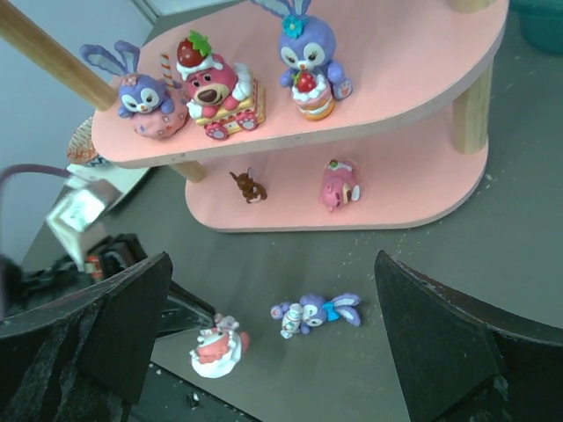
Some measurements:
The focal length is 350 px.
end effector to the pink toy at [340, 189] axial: 17.5 centimeters
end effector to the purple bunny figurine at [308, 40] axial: 12.8 centimeters
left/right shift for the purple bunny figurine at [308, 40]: 2.0 centimeters right
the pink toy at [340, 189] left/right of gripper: Right
